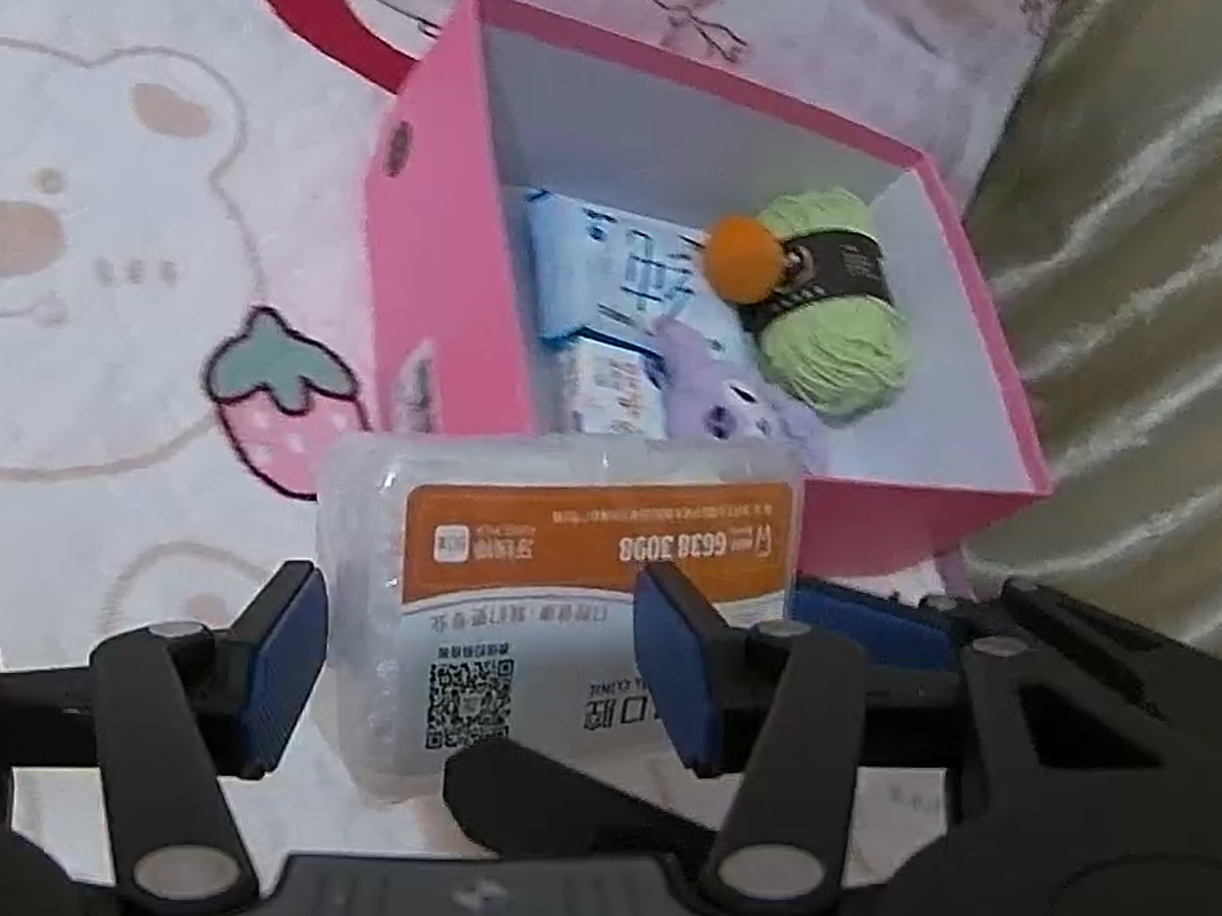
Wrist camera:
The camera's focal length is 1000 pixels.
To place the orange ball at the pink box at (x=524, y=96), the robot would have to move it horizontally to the left in the image.
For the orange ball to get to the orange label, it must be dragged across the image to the left.
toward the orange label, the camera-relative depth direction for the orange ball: closer
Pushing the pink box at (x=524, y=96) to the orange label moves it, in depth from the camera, closer
